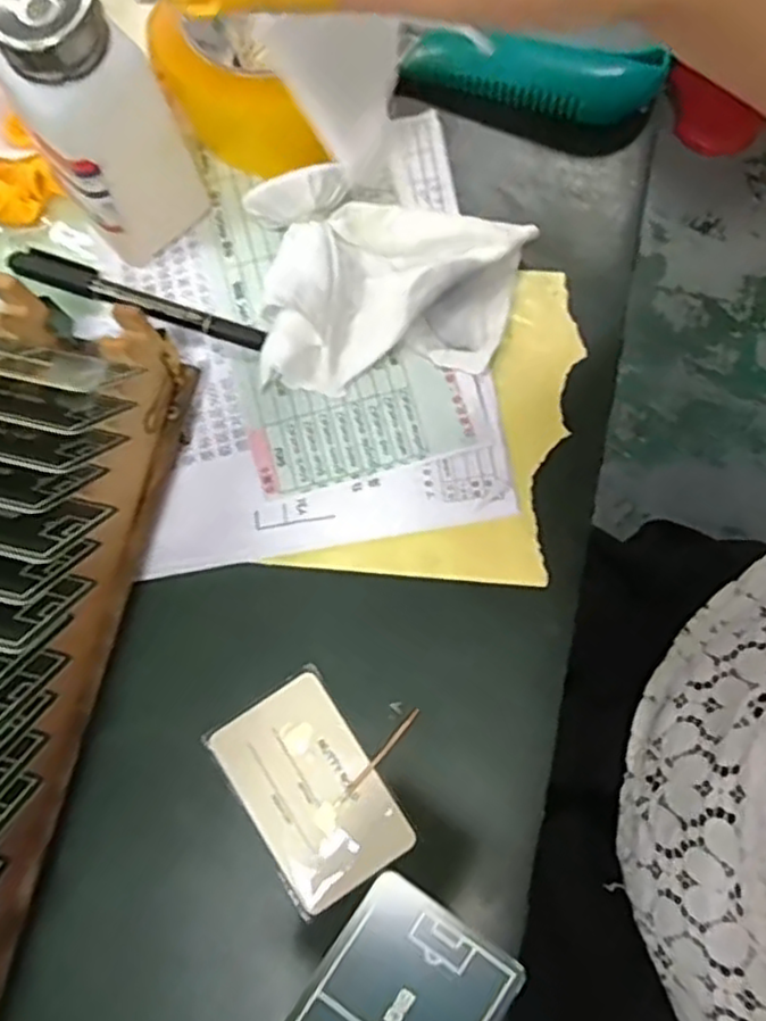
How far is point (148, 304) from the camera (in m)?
0.377
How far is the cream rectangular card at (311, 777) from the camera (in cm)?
33.4
